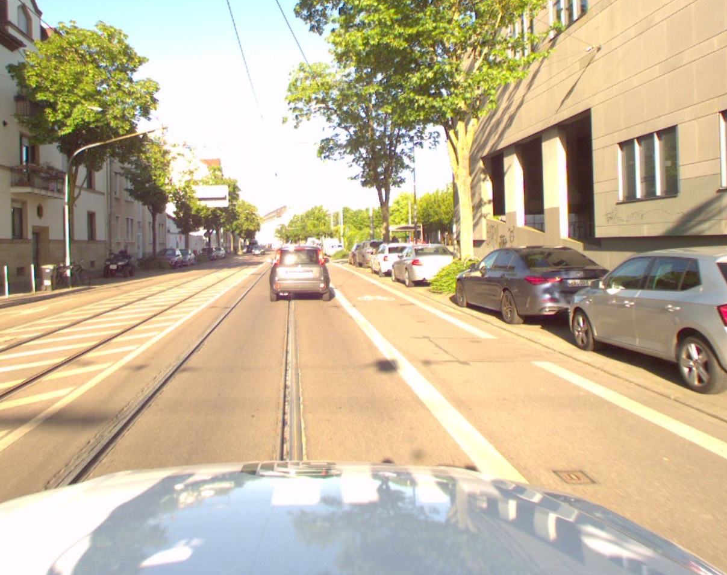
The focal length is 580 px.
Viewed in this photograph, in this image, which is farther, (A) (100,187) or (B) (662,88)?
(A) (100,187)

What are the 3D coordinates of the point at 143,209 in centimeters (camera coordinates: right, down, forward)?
(-1839, -632, 4600)

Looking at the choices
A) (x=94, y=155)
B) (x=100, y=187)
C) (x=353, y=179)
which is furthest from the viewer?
(x=100, y=187)

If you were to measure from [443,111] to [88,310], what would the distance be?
36.4 feet

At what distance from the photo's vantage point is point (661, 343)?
737 centimetres

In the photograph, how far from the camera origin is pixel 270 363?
7.34 meters

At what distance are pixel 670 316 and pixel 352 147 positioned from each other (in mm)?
23235

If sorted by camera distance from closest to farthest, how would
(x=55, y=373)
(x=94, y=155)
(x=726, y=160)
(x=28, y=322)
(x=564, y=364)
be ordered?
1. (x=55, y=373)
2. (x=564, y=364)
3. (x=28, y=322)
4. (x=726, y=160)
5. (x=94, y=155)

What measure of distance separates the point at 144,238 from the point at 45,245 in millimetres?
19608

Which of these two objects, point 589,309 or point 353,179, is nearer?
point 589,309

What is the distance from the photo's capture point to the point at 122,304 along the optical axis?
15100 millimetres

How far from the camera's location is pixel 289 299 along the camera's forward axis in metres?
16.2

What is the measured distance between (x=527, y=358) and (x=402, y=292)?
9938 millimetres

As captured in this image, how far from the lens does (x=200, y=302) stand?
49.5ft

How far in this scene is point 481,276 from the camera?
13.0 metres

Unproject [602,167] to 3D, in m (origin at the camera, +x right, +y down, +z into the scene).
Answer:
(6.85, -3.53, 18.18)

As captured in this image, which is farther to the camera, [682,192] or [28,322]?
[682,192]

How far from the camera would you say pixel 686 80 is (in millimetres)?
14379

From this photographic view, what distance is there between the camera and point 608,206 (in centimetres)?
1802

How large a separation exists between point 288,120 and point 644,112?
15316 mm

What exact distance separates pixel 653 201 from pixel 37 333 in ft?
48.5

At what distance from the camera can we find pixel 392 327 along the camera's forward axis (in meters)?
10.8

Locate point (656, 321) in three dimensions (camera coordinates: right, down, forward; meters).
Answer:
(3.28, 0.35, 7.31)
